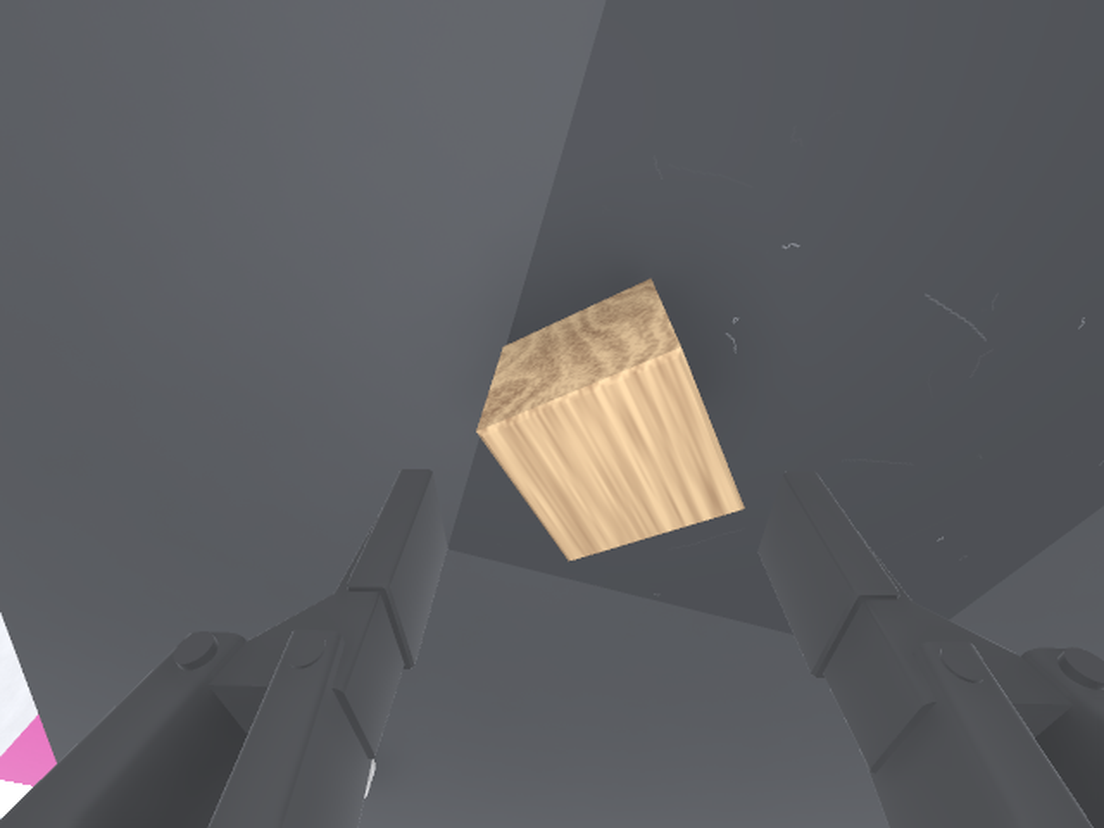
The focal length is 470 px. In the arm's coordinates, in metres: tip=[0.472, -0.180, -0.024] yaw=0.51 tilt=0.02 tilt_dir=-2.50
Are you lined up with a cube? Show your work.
Cube: pixel (606, 428)
Going straight down, the gripper lands at: (598, 442)
Gap right in the image: about 0.001 m
Gap up in the image: about 0.004 m
Image right, in the arm's axes = (cos(yaw), sin(yaw)) = (cos(0.51), sin(0.51)) = (0.873, 0.488)
Image up, in the arm's axes = (-sin(yaw), cos(yaw)) = (-0.488, 0.873)
Move = gap right * image right + gap up * image up = 0.001 * (0.873, 0.488) + 0.004 * (-0.488, 0.873) = (-0.001, 0.004) m
New position = tip + move = (0.472, -0.180) + (-0.001, 0.004) = (0.471, -0.176) m
Length of the move = sqrt((-0.001)^2 + 0.004^2) = 0.004 m
Lined up (within 0.02 m)? 0.004 < 0.02, so yes
